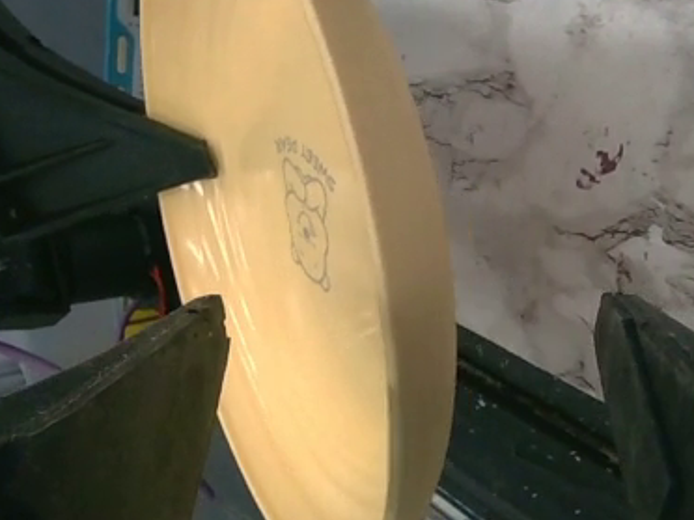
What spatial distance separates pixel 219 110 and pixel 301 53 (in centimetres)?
7.2

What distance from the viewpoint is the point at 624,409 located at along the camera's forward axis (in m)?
0.133

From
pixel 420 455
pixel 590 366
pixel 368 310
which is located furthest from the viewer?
pixel 590 366

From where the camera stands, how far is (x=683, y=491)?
9.9 centimetres

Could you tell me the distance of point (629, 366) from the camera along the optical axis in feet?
0.414

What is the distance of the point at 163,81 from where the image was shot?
279mm

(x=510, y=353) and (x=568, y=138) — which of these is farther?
(x=510, y=353)

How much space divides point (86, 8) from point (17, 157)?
271mm

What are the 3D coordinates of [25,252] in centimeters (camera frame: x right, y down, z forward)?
(-19.5, -0.5, 47.5)

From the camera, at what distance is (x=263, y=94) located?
242 mm

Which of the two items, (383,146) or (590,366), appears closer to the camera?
(383,146)

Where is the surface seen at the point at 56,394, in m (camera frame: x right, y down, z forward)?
(-0.037, 0.017, 0.102)

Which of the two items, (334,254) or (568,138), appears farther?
(568,138)

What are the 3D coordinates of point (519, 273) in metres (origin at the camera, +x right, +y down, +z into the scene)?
(0.075, 0.006, 0.311)

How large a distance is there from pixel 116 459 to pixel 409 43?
0.277 metres

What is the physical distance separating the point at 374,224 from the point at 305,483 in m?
0.142

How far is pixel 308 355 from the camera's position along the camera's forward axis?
24.9 centimetres

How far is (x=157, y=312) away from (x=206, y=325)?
0.448m

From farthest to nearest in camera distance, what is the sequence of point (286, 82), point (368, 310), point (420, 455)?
point (286, 82), point (368, 310), point (420, 455)

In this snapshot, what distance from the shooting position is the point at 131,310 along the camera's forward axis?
0.607 metres

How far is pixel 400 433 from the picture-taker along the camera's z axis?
137mm

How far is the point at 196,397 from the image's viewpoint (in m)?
0.137

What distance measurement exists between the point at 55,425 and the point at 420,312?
63 mm
